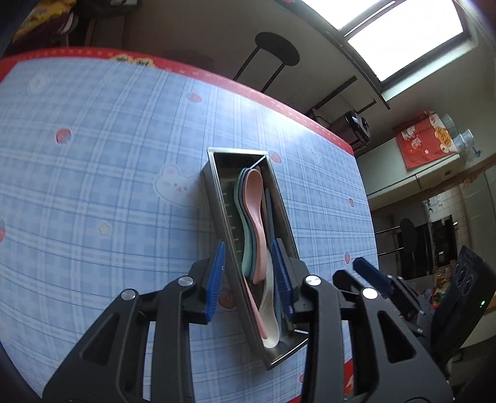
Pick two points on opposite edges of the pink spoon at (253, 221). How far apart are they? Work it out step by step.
Physical size: about 13.3 cm
Edges: (251, 169), (257, 283)
Size in pixels = sqrt((257 - 251)^2 + (283 - 169)^2) = 114 px
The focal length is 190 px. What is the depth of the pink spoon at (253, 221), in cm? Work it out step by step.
Depth = focal length * physical size / size in pixels = 190 * 13.3 / 114 = 22.2 cm
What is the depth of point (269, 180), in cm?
24.2
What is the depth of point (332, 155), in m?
0.472
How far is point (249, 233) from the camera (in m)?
0.214
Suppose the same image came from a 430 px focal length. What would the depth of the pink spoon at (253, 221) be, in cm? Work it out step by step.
Depth = focal length * physical size / size in pixels = 430 * 13.3 / 114 = 50.2 cm
